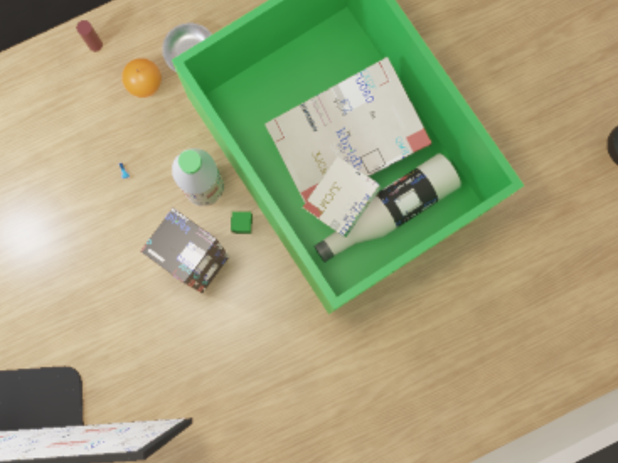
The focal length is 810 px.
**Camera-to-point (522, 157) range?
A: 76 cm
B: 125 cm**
B: 125 cm

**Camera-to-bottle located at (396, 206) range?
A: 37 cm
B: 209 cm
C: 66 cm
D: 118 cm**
D: 118 cm

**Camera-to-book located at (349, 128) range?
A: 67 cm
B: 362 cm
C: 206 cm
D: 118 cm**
D: 118 cm

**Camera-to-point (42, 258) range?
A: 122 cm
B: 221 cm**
A: 122 cm

